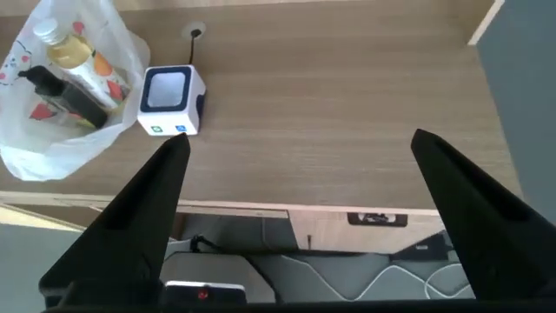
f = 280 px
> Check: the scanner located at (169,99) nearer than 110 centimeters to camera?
yes
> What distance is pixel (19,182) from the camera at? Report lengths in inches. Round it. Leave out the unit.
20
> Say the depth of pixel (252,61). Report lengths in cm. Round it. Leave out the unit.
58
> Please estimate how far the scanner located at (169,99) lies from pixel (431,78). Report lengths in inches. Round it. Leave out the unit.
18
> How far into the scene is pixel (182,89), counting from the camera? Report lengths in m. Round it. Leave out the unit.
0.49
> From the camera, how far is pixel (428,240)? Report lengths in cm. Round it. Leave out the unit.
104
